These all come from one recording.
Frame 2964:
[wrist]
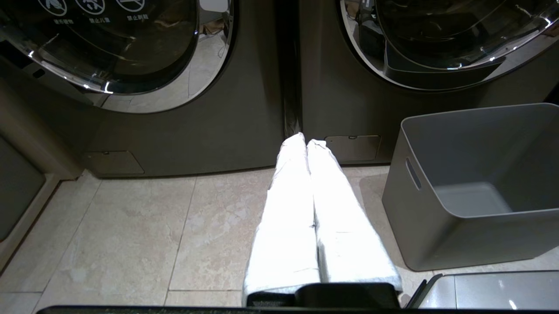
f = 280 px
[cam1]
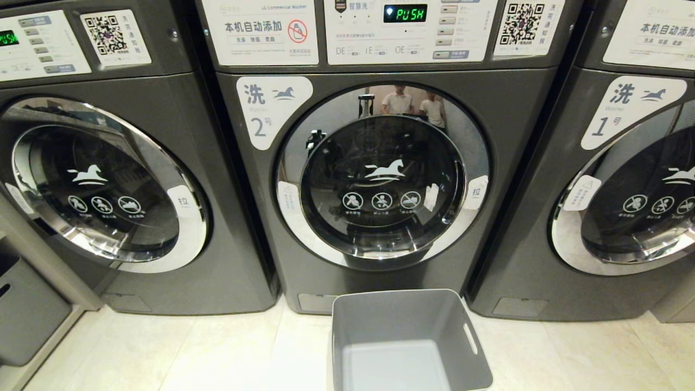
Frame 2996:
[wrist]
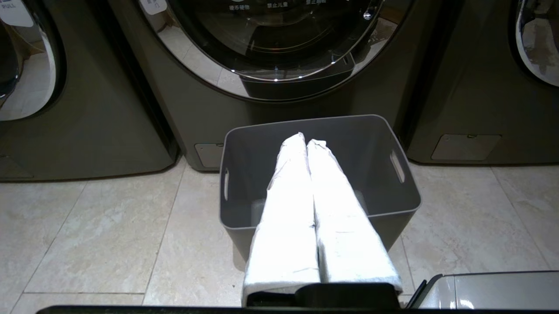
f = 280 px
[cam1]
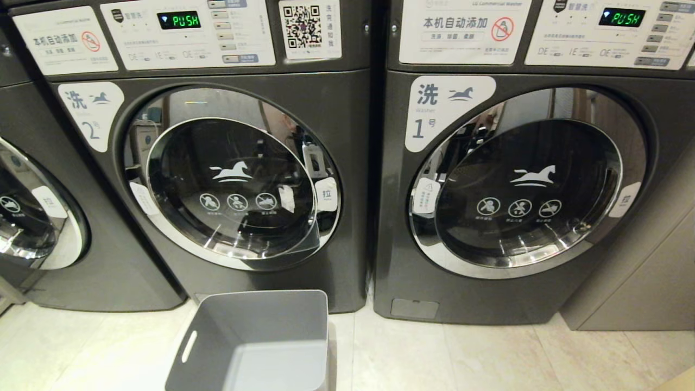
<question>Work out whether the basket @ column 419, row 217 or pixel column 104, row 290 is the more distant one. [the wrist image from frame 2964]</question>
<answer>Pixel column 104, row 290.</answer>
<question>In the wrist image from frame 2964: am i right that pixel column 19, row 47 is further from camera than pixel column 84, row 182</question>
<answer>No.</answer>
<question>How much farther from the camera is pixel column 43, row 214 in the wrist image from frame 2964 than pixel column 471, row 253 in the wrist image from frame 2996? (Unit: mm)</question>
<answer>198 mm.</answer>
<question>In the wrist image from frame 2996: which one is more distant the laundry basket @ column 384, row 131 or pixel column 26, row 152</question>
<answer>Pixel column 26, row 152.</answer>
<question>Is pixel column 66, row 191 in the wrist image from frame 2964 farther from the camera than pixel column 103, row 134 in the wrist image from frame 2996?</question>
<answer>Yes.</answer>
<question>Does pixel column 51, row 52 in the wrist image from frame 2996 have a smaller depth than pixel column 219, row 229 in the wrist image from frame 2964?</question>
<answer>Yes.</answer>
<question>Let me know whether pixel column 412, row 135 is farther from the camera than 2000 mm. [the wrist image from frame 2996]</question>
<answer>No.</answer>
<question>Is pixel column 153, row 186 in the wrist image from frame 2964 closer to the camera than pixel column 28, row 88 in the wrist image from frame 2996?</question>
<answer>No.</answer>
